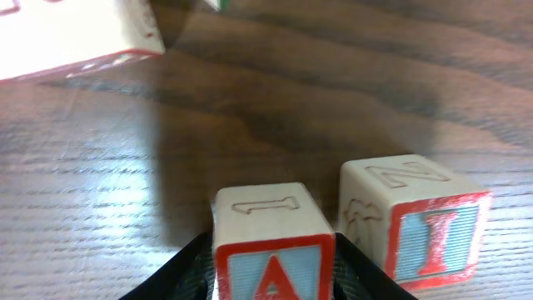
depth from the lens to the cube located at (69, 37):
4.4 centimeters
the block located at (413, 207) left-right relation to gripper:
Right
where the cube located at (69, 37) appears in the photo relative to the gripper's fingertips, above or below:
Above
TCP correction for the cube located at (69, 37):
Left by 3.2 centimeters and up by 6.9 centimeters
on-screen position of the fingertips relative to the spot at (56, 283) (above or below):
Above
